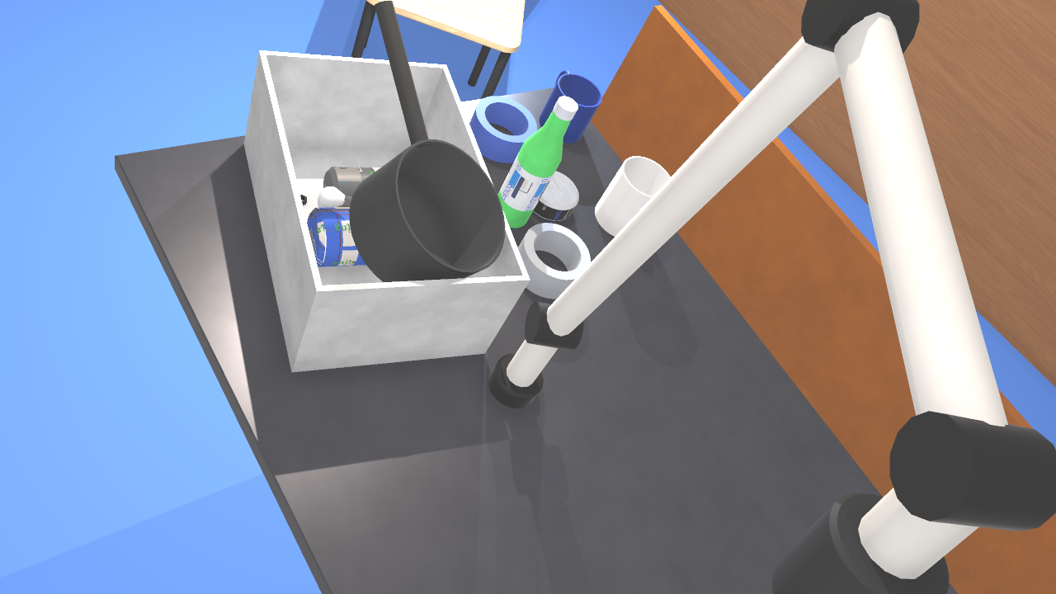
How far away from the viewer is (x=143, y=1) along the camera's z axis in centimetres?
255.7

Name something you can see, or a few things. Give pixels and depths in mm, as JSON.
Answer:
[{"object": "bulb", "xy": [333, 197], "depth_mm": 1124}, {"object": "mug", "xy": [581, 95], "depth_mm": 1502}]

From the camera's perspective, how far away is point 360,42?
2.33 m

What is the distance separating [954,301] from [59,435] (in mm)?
1774

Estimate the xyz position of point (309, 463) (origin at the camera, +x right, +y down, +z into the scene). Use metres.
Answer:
(-0.250, 0.190, 0.981)

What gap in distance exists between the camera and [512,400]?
3.638ft

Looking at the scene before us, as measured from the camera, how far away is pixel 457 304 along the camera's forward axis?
1.03 m

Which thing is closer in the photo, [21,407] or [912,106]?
[912,106]

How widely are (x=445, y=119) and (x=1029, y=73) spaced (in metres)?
2.42

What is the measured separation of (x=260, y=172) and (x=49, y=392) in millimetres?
986

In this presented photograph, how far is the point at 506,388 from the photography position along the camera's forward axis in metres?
1.10

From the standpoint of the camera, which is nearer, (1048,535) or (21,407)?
(1048,535)

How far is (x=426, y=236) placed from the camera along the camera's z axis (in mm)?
1100

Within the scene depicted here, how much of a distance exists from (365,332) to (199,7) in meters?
2.03

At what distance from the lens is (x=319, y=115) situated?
1215 mm

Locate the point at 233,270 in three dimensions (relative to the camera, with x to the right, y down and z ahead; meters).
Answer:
(-0.376, -0.034, 1.094)

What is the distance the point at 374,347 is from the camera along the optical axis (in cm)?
105.4

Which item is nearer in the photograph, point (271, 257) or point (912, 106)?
point (912, 106)
